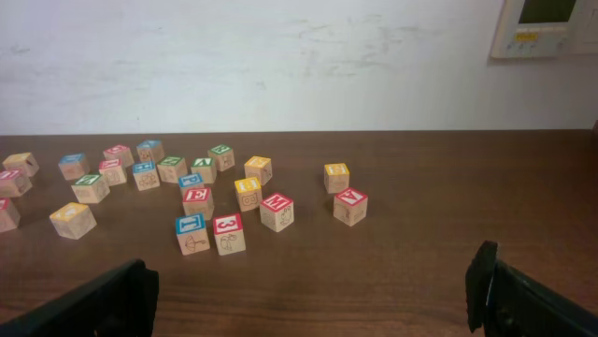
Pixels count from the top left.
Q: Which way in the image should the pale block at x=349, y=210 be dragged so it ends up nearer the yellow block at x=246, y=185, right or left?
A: left
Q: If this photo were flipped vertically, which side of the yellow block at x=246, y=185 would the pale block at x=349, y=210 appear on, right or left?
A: right
